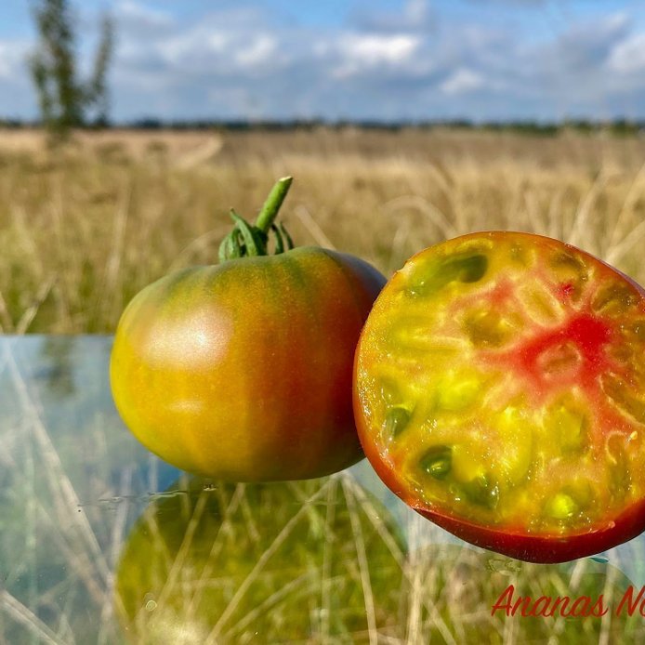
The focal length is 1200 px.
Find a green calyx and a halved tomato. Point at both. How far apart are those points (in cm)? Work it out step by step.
Green calyx: at (260, 230), depth ≈ 35.3 cm
Halved tomato: at (524, 396), depth ≈ 29.1 cm
Offset across the image ≈ 8.5 cm
Depth offset = 35.3 − 29.1 = 6.2 cm
Total distance = √(offset across the image² + depth offset²) = √(8.5² + 6.2²) = 10.5 cm
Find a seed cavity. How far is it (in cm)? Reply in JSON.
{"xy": [449, 273], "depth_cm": 31.2}
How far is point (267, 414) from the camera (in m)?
0.32
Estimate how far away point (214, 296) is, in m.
0.32
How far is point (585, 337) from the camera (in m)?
0.30
